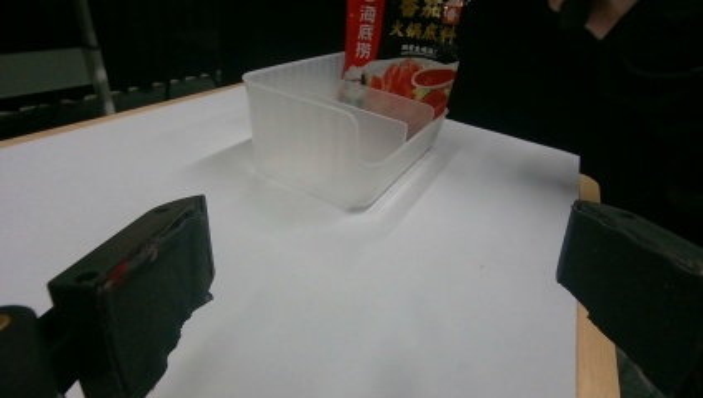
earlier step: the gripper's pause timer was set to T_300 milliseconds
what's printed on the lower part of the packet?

it has a picture of red food and a bowl of red sauce or soup.

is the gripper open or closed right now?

open

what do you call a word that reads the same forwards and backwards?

a word like that is called a palindrome.

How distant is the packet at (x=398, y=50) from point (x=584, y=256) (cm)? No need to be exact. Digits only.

38

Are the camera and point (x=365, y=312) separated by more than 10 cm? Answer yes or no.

Yes.

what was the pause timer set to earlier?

T_300 milliseconds

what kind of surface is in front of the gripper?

a white tabletop with wooden edges

